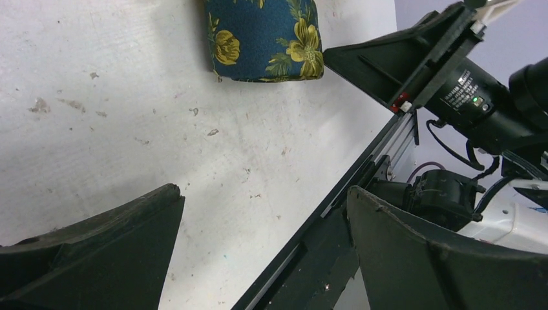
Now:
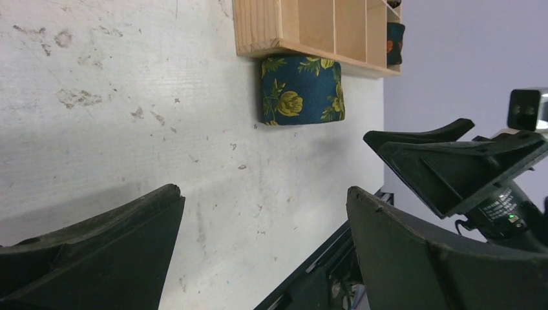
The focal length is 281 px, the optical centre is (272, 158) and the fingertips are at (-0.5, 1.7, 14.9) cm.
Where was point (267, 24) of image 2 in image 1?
out of view
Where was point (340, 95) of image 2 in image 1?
[311, 23]
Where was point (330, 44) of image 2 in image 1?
out of view
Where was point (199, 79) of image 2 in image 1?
[118, 38]
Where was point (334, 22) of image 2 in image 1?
out of view
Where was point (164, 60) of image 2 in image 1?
[54, 24]
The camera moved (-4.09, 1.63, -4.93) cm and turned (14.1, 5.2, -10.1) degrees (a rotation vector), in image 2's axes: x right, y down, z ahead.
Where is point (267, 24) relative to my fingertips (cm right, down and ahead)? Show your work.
In image 1: out of view, so can't triangulate
Estimated depth ≈ 23.5 cm
Right of the camera = (x - centre x) * depth / focal length = (267 - 272) * 23.5 / 281 = -0.4 cm
Down from the camera = (y - centre y) * depth / focal length = (24 - 158) * 23.5 / 281 = -11.2 cm
From the fingertips = (right, down, depth) - fingertips = (-0.4, -11.2, 23.5) - (-0.5, 1.7, 14.9) = (0.1, -12.9, 8.6) cm
Would closing now pinch that exact spot? no
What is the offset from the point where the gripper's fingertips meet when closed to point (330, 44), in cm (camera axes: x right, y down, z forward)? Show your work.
In image 1: out of view, so can't triangulate
Estimated depth ≈ 31.8 cm
Right of the camera = (x - centre x) * depth / focal length = (330 - 272) * 31.8 / 281 = 6.6 cm
Down from the camera = (y - centre y) * depth / focal length = (44 - 158) * 31.8 / 281 = -12.9 cm
From the fingertips = (right, down, depth) - fingertips = (6.6, -12.9, 31.8) - (-0.5, 1.7, 14.9) = (7.1, -14.6, 16.9) cm
Would closing now pinch that exact spot? no
